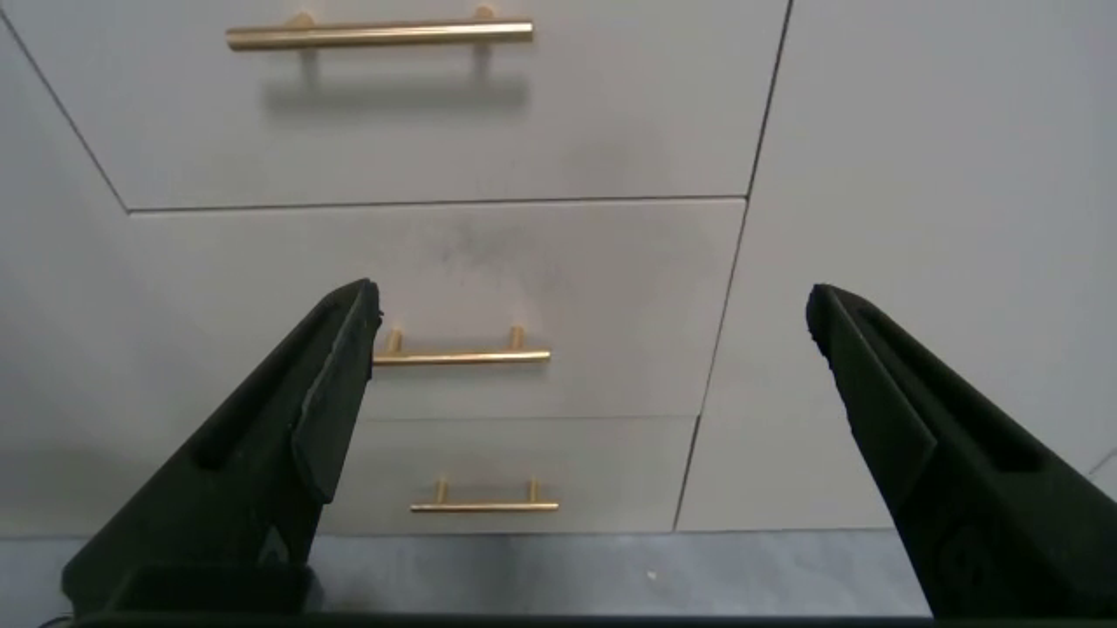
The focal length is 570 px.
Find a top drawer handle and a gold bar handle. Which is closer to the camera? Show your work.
Top drawer handle: at (301, 35), depth: about 25.5 cm
Gold bar handle: at (440, 498), depth: about 59.5 cm
Depths: 25.5 < 59.5
Closer to the camera: top drawer handle
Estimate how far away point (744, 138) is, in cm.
31.0
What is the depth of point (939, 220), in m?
0.351
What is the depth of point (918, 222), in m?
0.352
